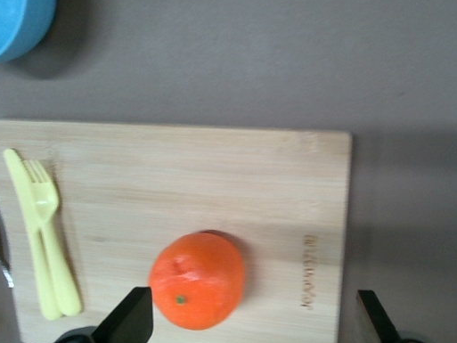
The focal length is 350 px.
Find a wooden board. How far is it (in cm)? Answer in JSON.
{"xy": [140, 187], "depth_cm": 30.2}
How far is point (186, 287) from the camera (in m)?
0.25
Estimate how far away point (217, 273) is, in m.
0.26
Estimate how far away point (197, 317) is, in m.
0.26
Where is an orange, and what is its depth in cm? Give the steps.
Pixel: (197, 274)
Endpoints: (163, 314), (233, 245)
Size in pixels = sqrt((233 - 163)^2 + (314 - 245)^2) = 98 px
Actual size ≈ 7.4 cm
Depth = focal length * actual size / size in pixels = 350 * 7.4 / 98 = 26.4 cm
